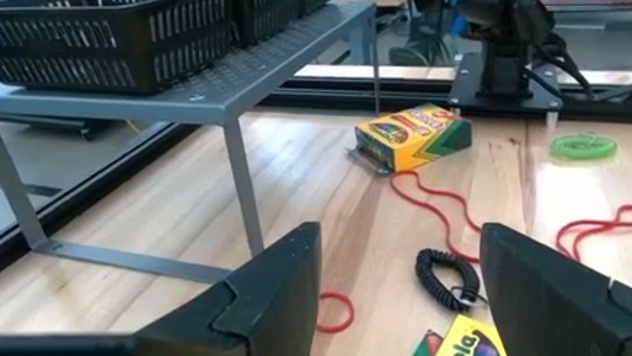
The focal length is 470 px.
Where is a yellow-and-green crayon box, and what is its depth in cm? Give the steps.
Position in the image: (407, 138)
Endpoints: (362, 152), (468, 122)
Size in pixels = √((468 − 362)² + (152 − 122)²) = 110 px
Real size ≈ 11.2 cm
Distance = focal length × real size ÷ size in pixels = 470 × 11.2 ÷ 110 = 47.9 cm
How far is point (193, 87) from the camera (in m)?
0.29
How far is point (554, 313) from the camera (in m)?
0.07
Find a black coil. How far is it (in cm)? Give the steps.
Position in the image: (433, 257)
Endpoints: (417, 255), (475, 298)
Size in pixels = √((475 − 417)² + (298 − 255)²) = 72 px
Real size ≈ 5.0 cm
Distance = focal length × real size ÷ size in pixels = 470 × 5.0 ÷ 72 = 32.6 cm
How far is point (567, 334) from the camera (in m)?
0.07
